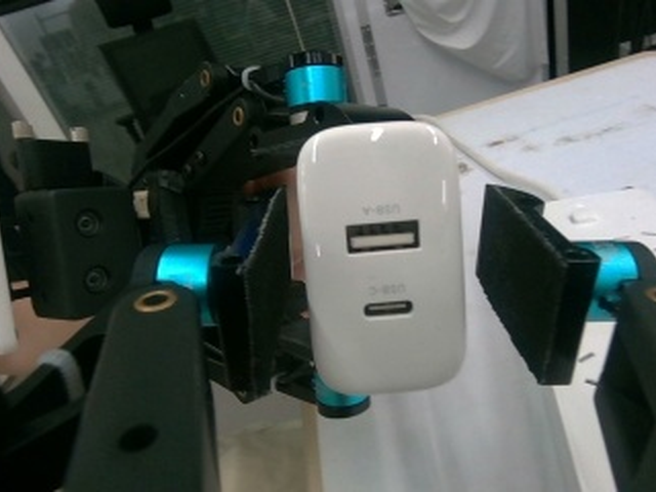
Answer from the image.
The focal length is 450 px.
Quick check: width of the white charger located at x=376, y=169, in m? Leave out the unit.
0.031
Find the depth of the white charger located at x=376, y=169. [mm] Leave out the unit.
85
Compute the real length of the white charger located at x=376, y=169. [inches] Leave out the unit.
2.1
